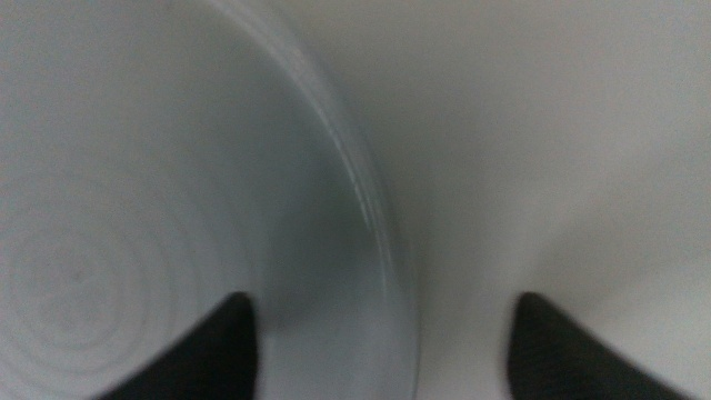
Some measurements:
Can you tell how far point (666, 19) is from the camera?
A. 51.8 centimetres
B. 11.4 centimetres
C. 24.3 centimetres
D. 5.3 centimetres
B
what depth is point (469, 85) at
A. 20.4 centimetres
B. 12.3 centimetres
B
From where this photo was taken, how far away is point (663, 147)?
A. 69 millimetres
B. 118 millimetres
B
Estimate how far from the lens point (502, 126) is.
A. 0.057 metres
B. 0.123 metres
B
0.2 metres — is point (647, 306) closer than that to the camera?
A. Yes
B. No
A
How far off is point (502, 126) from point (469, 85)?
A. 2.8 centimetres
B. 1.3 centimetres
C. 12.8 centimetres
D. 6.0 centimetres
B
